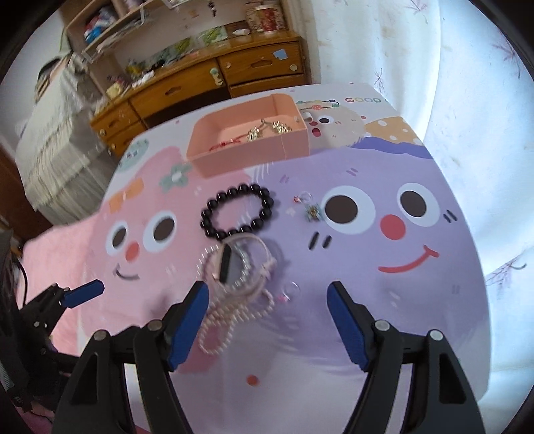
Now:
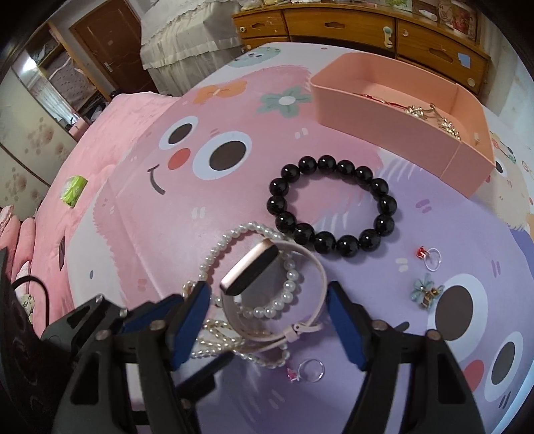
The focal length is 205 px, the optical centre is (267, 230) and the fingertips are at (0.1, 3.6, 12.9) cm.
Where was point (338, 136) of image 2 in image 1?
[219, 178]
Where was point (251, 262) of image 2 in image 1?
[221, 258]
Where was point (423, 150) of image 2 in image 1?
[267, 152]
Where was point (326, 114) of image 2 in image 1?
[205, 171]
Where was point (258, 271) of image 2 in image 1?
[227, 263]
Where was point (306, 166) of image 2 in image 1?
[212, 205]
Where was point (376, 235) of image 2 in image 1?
[267, 209]
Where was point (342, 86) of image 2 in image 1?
[204, 146]
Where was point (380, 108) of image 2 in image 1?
[230, 149]
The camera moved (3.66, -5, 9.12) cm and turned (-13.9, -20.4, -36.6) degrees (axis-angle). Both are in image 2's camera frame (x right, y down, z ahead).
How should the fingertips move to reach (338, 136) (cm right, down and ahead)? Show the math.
Match in image 1: (219, 178)
Lens distortion: too large to triangulate
Depth ≈ 17.0 cm
Right of the camera ≈ 6.7 cm
Down from the camera ≈ -8.8 cm
From the fingertips = (right, down, depth) − fingertips = (6.7, -8.8, 17.0) − (0.1, 3.6, 12.9) = (6.6, -12.4, 4.1) cm
If I closed now, would that point be between the fingertips? no
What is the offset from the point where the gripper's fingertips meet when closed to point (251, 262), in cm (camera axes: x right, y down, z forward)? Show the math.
Match in image 1: (221, 258)
Lens distortion: small
Corrected for the turn = (221, 258) rotated by (13.9, 20.4, 36.6) degrees = (298, 201)
Shift in y = 201 − 262 = -61 px
Pixels from centre = 201 − 230 = -29 px
Depth = (focal length × move down − pixels from centre × move ahead) / shift = (205 × (-5) − (-29) × 9.12) / (-61) = (-1025 − (-264.48)) / (-61) = -760.52 / (-61) = 12.5 cm
Right of the camera = (x − centre x) × depth / focal length = (251 − 267) × 12.5 / 205 = -1.0 cm
Down from the camera = (y − centre y) × depth / focal length = (262 − 230) × 12.5 / 205 = 2.0 cm
From the fingertips = (right, down, depth) − fingertips = (-1.0, 2.0, 12.5) − (0.1, 3.6, 12.9) = (-1.1, -1.6, -0.4) cm
If I closed now, would that point be between the fingertips? maybe
